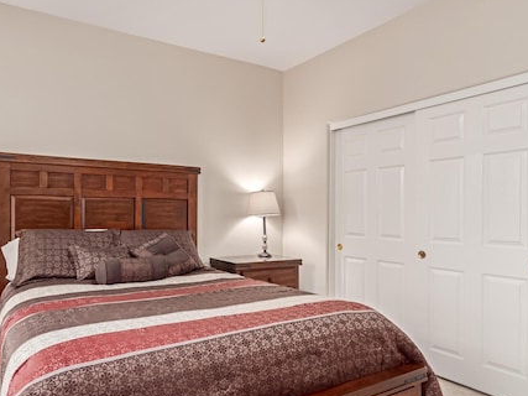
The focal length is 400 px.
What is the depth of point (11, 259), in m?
2.793
